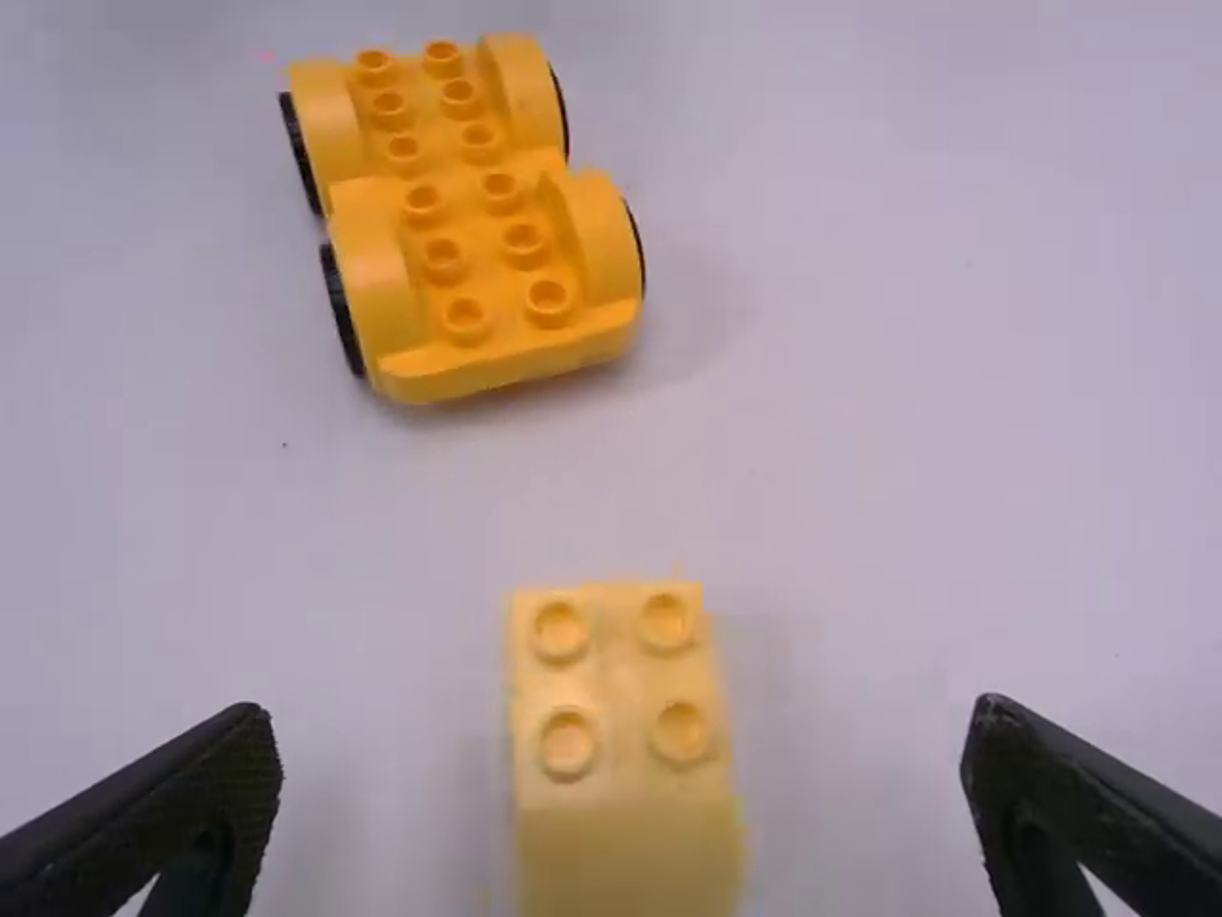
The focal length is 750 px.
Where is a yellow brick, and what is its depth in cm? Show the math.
Location: (621, 747)
Edges: (510, 755), (731, 746)
Size in the image = √((731 - 510)² + (755 - 746)²) = 221 px
True size ≈ 3.1 cm
Distance from the camera = focal length · true size / size in the image = 750 · 3.1 / 221 = 10.5 cm
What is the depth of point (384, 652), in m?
0.131
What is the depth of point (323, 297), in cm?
16.9
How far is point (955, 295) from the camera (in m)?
0.190
